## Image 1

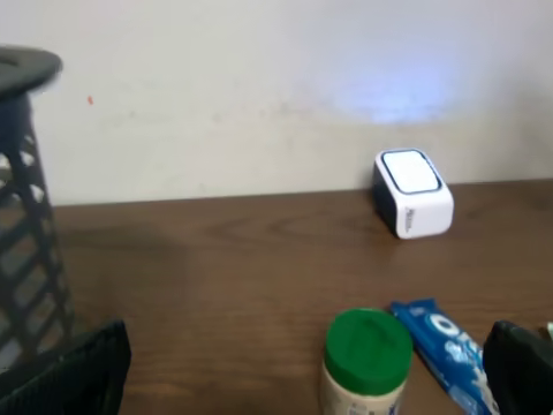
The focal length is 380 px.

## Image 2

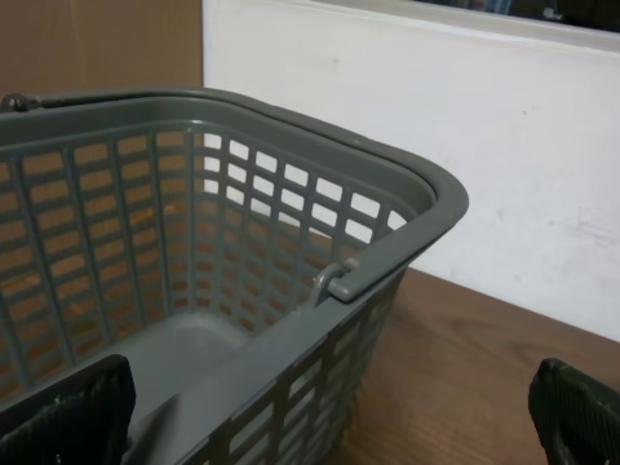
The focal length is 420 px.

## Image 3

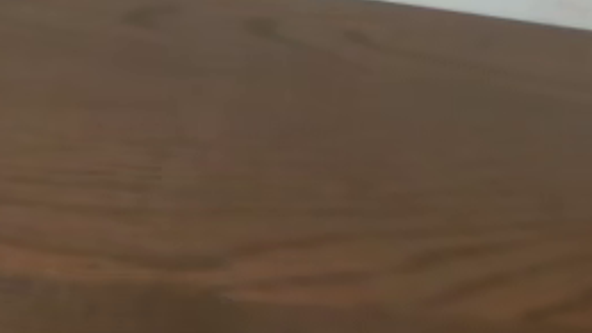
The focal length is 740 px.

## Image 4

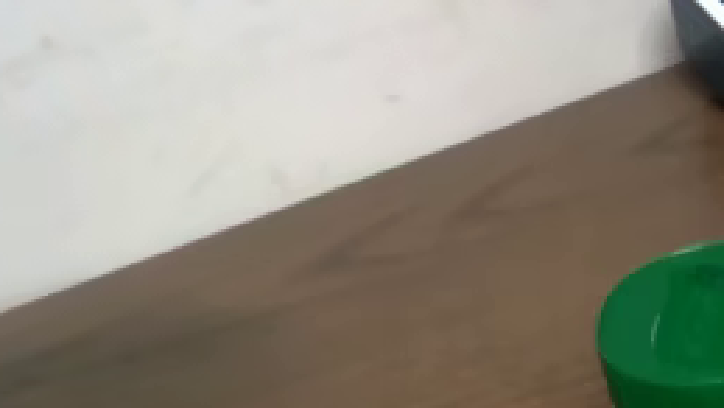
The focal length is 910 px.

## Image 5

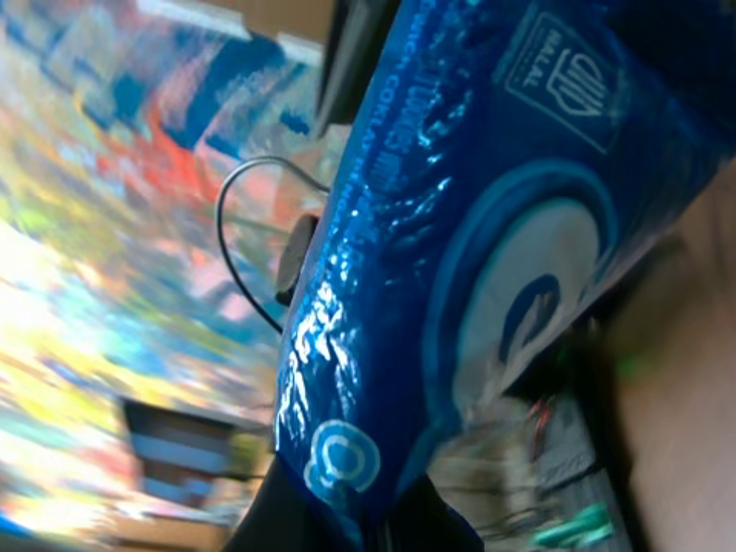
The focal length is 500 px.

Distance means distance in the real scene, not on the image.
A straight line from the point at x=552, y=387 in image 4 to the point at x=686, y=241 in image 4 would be 11.1 cm long.
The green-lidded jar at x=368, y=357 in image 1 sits 26.9 cm from the camera.
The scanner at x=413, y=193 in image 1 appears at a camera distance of 50.7 cm.
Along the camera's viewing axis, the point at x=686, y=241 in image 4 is 42.1 cm out.
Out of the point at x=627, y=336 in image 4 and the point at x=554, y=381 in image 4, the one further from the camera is the point at x=554, y=381 in image 4.
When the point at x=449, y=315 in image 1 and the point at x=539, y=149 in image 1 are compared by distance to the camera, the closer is the point at x=449, y=315 in image 1.
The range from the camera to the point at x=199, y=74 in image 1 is 53.2 cm.
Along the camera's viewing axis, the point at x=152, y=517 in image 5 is 254.2 cm out.
